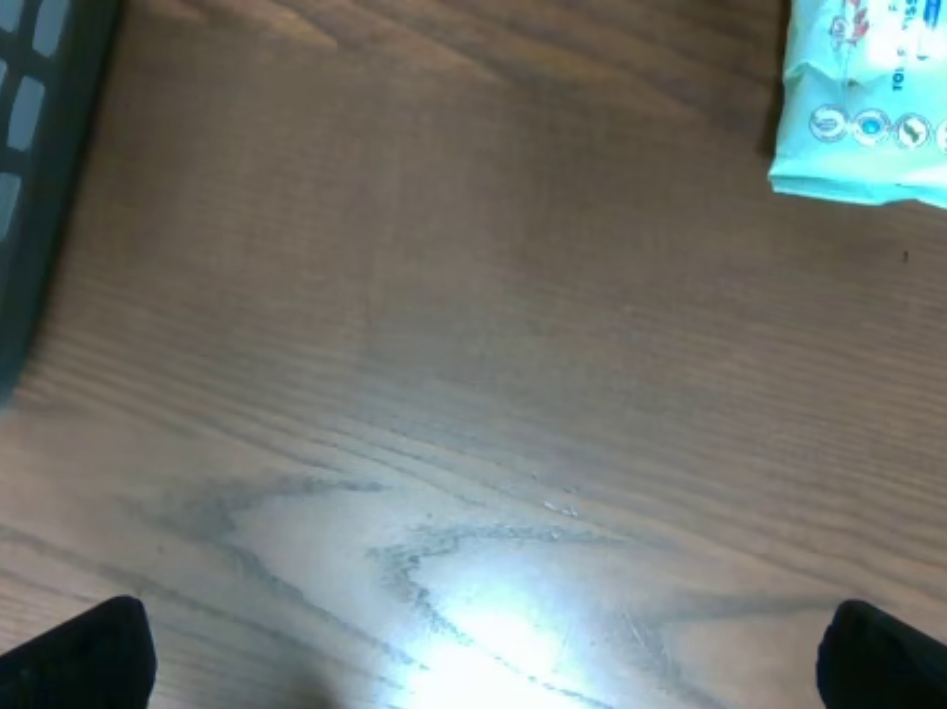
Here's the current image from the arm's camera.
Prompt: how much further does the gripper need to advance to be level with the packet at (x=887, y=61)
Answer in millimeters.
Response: ~214 millimeters

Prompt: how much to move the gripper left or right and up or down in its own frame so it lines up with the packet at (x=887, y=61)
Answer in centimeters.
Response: 15.1 centimeters right and 6.9 centimeters up

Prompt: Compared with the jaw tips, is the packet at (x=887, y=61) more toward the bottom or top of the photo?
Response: top

